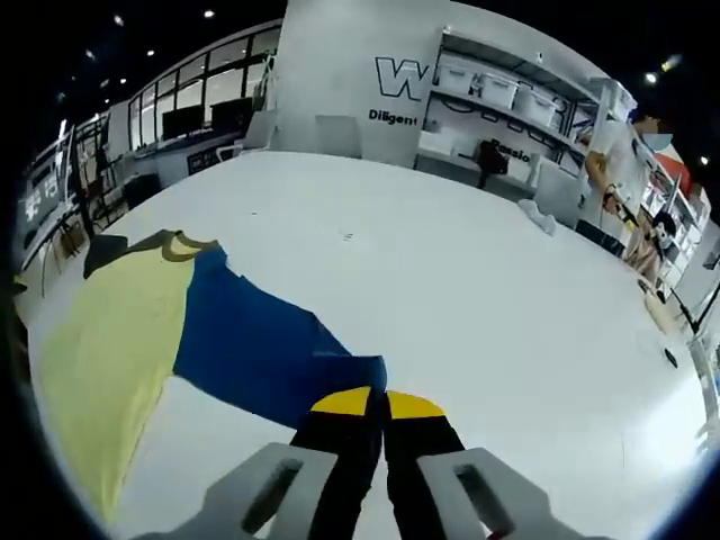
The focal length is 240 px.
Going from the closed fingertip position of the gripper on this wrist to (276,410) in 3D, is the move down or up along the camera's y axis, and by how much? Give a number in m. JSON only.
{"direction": "down", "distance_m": 0.051}

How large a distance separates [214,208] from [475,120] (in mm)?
2422

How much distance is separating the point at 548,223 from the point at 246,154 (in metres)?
1.217

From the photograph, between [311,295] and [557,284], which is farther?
[557,284]

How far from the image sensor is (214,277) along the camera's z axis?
261 mm

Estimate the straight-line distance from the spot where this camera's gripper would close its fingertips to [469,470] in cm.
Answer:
8.3

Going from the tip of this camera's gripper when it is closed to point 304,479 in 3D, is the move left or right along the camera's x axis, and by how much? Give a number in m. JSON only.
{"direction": "left", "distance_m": 0.029}

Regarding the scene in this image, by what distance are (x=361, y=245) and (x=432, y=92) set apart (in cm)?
232.9

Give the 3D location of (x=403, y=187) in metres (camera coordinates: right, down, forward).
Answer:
(0.084, -0.267, 0.628)

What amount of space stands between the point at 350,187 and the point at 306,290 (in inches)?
15.17

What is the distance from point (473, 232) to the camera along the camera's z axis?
476mm

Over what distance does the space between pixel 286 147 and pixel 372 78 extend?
120.1 centimetres

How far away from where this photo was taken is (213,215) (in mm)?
394

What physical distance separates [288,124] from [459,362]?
269.3 centimetres

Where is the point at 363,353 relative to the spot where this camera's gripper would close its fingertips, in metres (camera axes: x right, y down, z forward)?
(-0.021, 0.015, 0.098)

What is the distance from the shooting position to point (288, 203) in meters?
0.461

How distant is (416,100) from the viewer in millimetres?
1827

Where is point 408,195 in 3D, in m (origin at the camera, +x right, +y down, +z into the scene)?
(0.092, -0.225, 0.582)

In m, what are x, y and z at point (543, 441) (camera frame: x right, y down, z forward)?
(0.178, 0.166, 0.156)

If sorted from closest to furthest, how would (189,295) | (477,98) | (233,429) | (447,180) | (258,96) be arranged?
(233,429) < (189,295) < (447,180) < (477,98) < (258,96)

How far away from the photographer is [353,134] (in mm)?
1741

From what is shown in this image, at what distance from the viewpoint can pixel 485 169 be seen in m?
1.571

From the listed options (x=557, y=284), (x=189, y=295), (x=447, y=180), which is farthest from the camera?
(x=447, y=180)

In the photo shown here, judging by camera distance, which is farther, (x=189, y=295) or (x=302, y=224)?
(x=302, y=224)

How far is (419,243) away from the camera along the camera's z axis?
15.67 inches

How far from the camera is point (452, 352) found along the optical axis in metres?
0.238

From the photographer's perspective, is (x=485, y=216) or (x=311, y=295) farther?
(x=485, y=216)
